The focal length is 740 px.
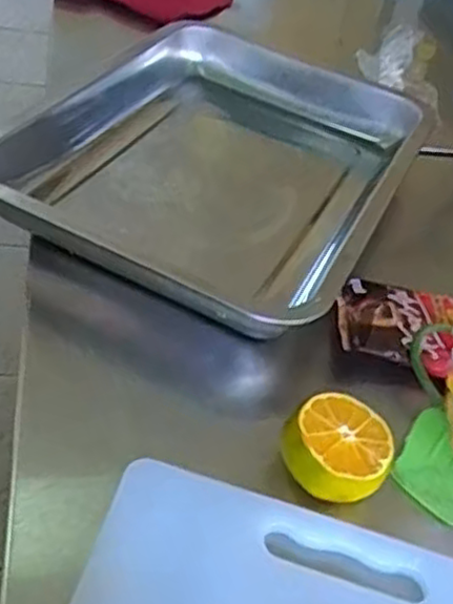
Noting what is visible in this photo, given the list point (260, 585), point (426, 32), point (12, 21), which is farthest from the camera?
point (12, 21)

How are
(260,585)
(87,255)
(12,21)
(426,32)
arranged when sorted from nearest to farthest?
1. (260,585)
2. (87,255)
3. (426,32)
4. (12,21)

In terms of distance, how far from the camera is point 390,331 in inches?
19.10

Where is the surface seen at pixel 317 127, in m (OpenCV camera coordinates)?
(0.087, -0.167, 0.703)

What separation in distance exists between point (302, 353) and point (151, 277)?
118mm

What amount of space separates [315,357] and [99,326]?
0.156 m

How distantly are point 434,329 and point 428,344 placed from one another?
0.034 feet

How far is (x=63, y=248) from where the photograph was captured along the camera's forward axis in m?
0.484

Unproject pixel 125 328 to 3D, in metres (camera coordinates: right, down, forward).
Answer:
(-0.071, 0.018, 0.521)

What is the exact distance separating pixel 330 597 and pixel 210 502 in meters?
0.069

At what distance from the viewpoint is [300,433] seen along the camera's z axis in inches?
15.04

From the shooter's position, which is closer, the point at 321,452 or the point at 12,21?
the point at 321,452

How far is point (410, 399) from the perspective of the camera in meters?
0.484

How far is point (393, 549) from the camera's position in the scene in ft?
1.238

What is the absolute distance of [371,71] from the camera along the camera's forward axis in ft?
2.531

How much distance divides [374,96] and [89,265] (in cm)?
34.5

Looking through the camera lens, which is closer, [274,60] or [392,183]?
[392,183]

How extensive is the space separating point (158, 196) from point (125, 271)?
12.4cm

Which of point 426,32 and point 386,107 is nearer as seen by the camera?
point 386,107

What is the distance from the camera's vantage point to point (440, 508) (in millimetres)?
411

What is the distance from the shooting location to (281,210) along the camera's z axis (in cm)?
58.8

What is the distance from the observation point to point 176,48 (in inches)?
27.60

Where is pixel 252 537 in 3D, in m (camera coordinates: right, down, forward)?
(0.012, 0.111, 0.361)
